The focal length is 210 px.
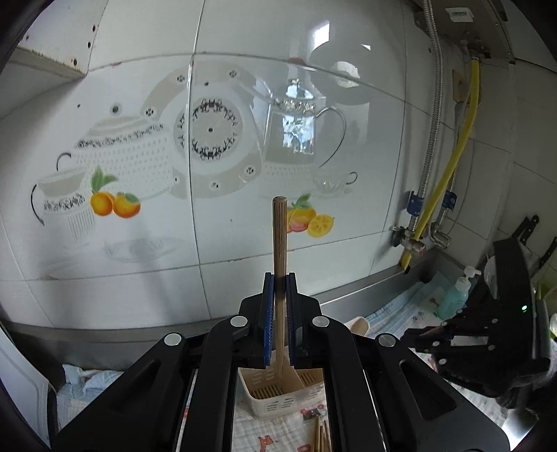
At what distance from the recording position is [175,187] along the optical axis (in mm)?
209

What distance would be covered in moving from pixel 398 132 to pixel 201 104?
308 millimetres

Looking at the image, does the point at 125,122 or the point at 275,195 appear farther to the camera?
the point at 275,195

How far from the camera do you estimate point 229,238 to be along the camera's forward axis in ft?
0.86

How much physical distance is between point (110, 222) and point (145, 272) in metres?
0.08

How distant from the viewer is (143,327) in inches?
10.28

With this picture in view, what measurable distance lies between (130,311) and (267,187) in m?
0.27

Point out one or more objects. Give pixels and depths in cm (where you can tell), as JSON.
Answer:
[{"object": "wooden chopstick", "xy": [279, 240]}, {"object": "cream slotted utensil holder", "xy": [275, 404], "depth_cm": 20.3}]

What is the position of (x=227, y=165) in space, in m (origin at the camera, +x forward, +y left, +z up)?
(0.224, 0.058, 0.065)

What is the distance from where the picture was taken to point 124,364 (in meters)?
0.24

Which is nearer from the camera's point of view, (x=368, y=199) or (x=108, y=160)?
(x=108, y=160)

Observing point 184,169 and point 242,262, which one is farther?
point 242,262

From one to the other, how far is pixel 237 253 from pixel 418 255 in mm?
338

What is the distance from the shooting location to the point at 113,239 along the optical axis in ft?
0.65

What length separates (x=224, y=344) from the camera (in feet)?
0.20

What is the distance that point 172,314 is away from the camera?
0.28 m

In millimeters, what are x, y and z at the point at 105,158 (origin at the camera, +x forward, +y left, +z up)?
(160, 183, 70)

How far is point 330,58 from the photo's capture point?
0.21 metres
